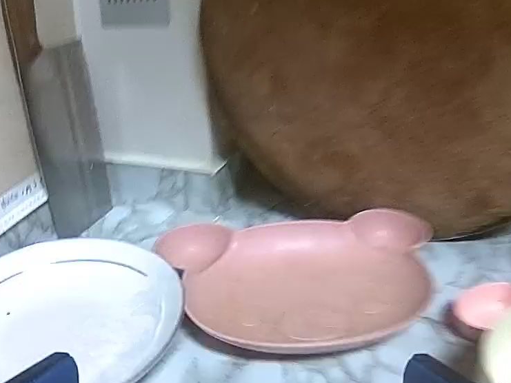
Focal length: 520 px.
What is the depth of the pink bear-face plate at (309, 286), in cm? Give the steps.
Real size ≈ 19.4 cm
Opposite edges: (185, 294), (428, 274)
Apparent size = √((428 - 185)² + (294 - 274)²) = 244 px
Depth = focal length · real size / apparent size = 520 · 19.4 / 244 = 41.3 cm
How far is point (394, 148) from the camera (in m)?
0.443
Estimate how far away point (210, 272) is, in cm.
43.1
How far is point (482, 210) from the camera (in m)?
0.452
